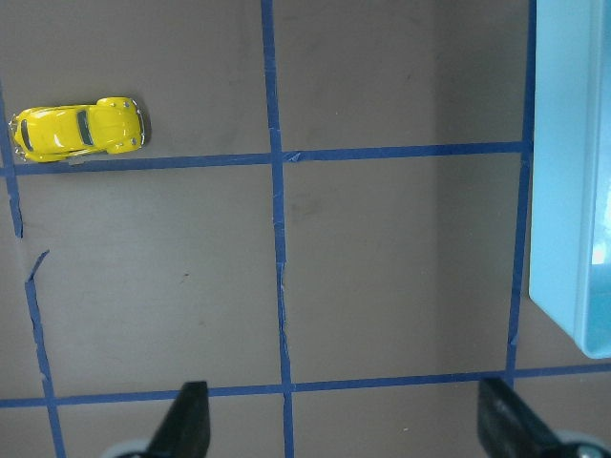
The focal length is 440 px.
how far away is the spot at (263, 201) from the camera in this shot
Approx. 42.7 centimeters.
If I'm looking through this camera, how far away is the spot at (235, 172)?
Approx. 42.0 centimeters.
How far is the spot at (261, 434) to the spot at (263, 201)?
Approx. 25.7 centimeters.
